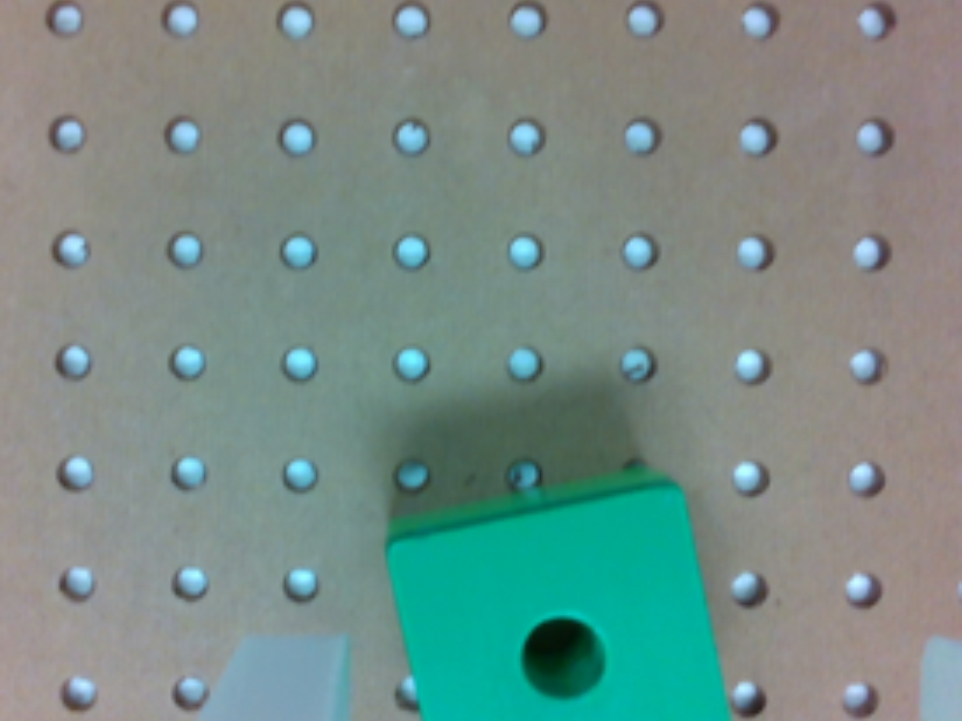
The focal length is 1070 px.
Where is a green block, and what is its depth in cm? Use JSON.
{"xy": [568, 642], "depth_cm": 23.7}
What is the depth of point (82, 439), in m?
0.241
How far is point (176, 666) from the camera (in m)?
0.244
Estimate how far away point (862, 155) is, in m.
0.237
